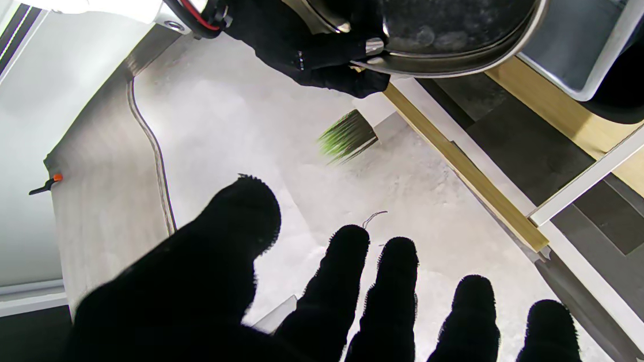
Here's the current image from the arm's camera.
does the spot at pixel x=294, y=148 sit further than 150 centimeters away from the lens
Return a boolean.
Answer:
false
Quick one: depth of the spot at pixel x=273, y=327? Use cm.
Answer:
62.4 centimeters
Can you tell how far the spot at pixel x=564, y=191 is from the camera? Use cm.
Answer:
26.5 centimeters
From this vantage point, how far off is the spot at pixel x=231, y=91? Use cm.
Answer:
91.0 centimeters
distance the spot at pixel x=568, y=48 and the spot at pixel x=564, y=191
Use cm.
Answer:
12.9 centimeters
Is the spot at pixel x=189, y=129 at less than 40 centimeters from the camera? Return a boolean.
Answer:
false
